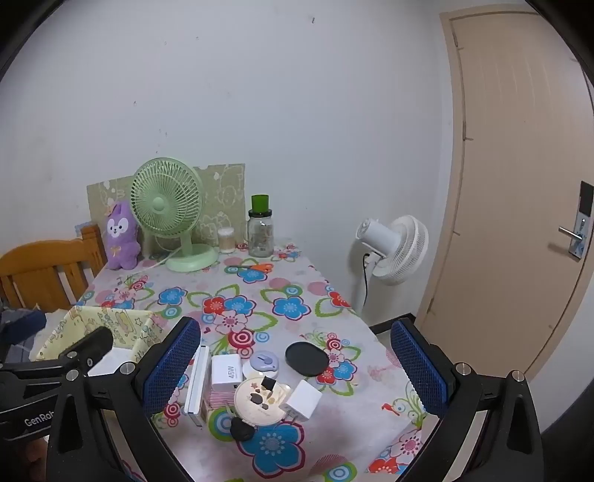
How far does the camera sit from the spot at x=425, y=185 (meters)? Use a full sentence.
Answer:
The estimated depth of the spot at x=425, y=185 from the camera is 0.990 meters.
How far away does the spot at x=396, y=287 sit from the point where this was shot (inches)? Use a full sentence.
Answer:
The distance between the lens and the spot at x=396, y=287 is 47.7 inches.
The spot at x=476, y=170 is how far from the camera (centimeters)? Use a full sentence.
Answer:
In this image, the depth of the spot at x=476, y=170 is roughly 81.0 centimeters.
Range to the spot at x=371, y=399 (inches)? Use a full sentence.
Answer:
The spot at x=371, y=399 lies at roughly 10.8 inches from the camera.
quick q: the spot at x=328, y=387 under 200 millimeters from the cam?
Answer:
no
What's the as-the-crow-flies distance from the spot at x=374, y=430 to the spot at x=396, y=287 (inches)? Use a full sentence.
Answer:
A string stretched from the spot at x=374, y=430 to the spot at x=396, y=287 would measure 43.2 inches.
